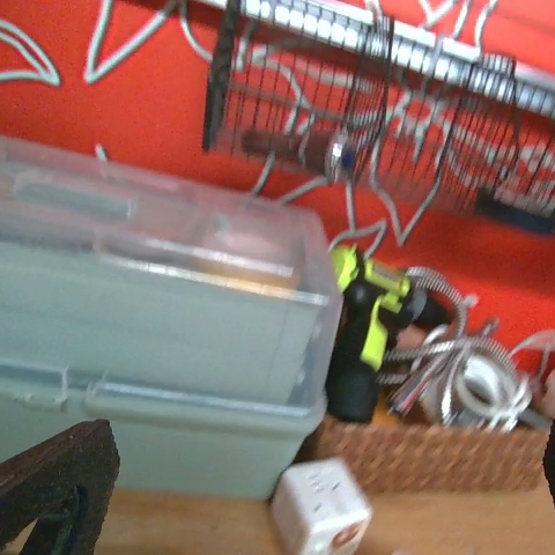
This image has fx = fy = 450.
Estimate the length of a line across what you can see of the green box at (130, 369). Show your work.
Real span: about 26.4 cm
Endpoints: (120, 485), (149, 173)
Apparent span = sqrt((149 - 120)^2 + (485 - 173)^2) = 313 px
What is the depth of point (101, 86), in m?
0.439
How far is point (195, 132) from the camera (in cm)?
46.7
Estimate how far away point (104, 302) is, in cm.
28.5
